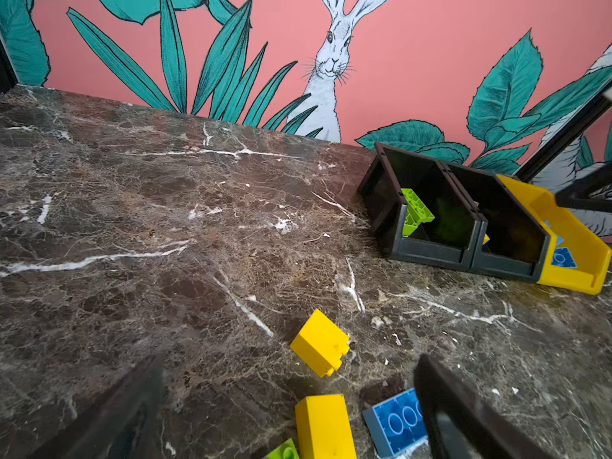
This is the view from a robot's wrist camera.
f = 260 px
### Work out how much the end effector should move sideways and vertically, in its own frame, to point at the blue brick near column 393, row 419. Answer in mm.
right 92, down 148

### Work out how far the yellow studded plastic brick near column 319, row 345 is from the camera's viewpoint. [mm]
226

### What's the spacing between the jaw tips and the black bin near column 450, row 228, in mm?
378

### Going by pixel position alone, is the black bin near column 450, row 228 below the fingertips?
no

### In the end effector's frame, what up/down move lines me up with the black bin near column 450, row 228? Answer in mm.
down 92

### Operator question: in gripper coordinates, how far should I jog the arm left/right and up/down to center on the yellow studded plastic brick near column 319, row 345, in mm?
right 32, down 105

